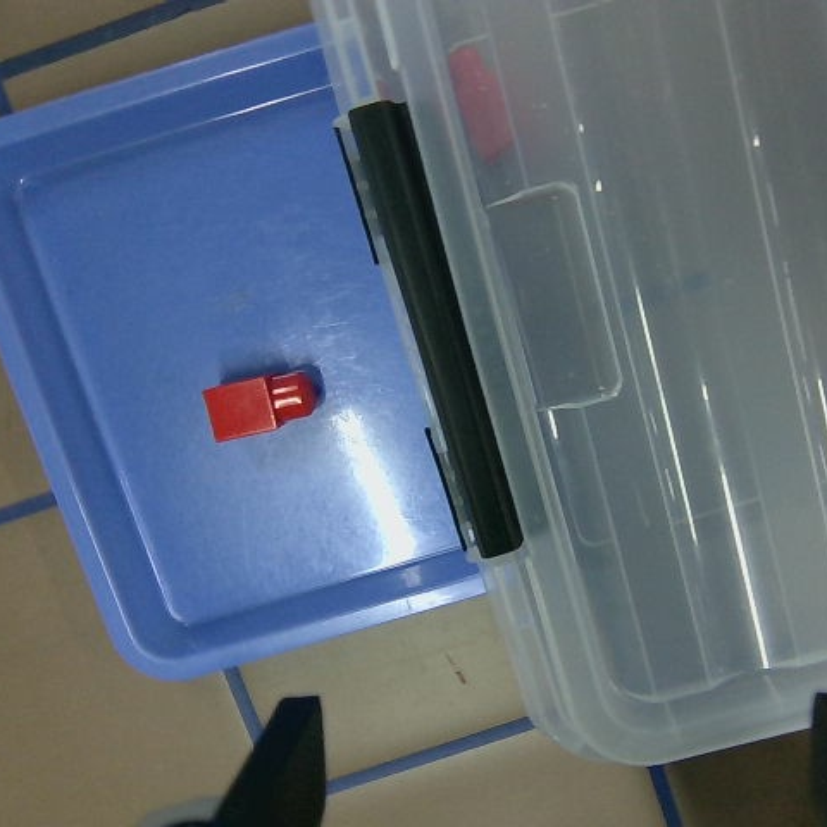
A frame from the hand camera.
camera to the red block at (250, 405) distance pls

457 mm

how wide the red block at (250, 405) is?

32 mm

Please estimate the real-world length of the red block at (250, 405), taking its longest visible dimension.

60 mm

